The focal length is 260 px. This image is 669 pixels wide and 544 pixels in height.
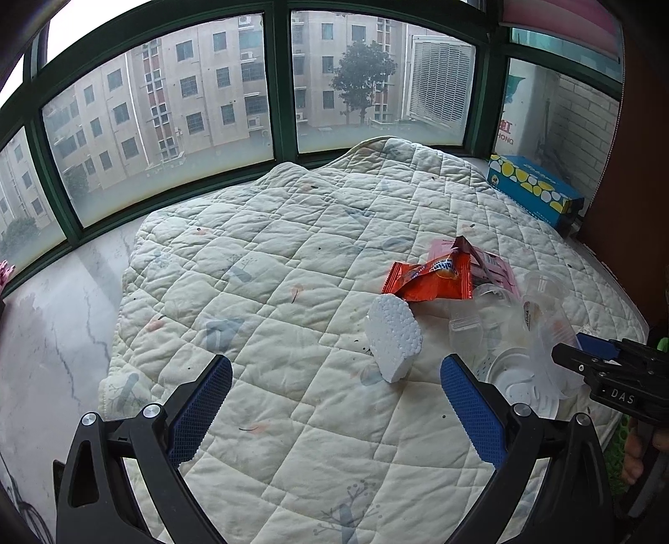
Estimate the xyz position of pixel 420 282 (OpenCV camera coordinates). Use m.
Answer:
(0.085, -0.002, 0.241)

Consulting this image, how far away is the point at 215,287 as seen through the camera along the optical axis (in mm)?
297

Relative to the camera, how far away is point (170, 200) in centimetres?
47.9

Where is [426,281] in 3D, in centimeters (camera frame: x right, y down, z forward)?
(8.8, -0.3, 23.4)

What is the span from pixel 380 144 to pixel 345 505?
649mm

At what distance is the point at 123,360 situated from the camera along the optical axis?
222 millimetres

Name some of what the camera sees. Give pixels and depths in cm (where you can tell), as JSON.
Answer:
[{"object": "white foam block", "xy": [394, 335], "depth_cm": 18.2}, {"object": "marble sill", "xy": [54, 326]}]

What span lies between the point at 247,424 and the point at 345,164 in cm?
53.2

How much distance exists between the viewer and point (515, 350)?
0.705ft

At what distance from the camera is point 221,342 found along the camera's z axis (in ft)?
0.80

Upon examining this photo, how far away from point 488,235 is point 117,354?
22.26 inches

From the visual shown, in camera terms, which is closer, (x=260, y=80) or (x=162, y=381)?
(x=162, y=381)

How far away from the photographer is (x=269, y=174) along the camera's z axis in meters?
0.49

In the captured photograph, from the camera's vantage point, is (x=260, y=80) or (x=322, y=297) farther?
(x=260, y=80)

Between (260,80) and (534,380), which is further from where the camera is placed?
(260,80)

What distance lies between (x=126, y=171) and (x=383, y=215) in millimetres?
585

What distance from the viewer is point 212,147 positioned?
47.7 centimetres

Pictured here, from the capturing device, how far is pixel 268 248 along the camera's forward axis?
346 mm
